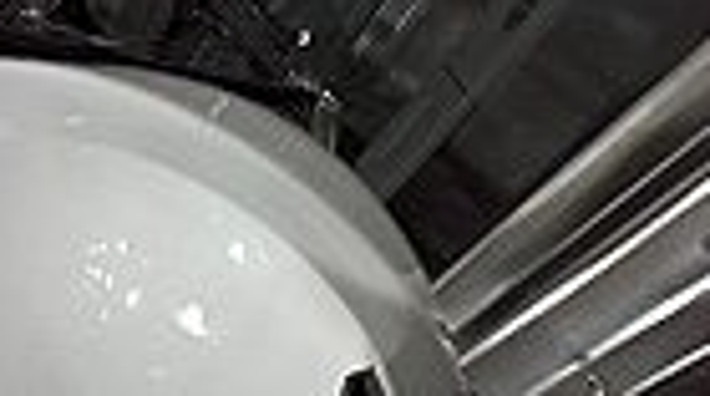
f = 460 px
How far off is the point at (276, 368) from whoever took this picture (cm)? 13.4 centimeters
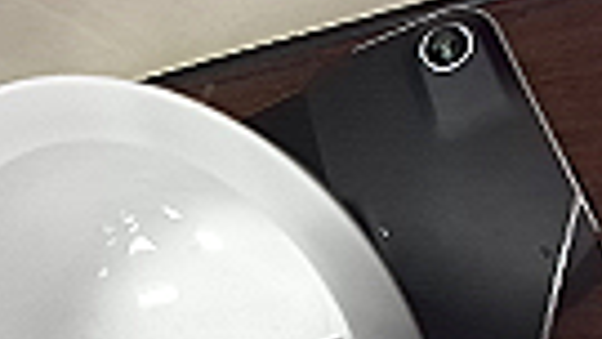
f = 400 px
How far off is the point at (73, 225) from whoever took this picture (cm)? 15.0 centimeters
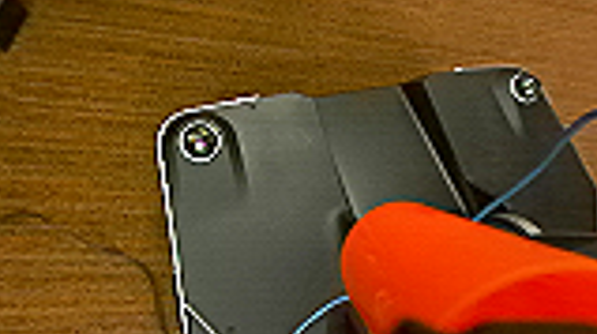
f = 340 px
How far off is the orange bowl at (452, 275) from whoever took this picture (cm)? 10.7 centimeters
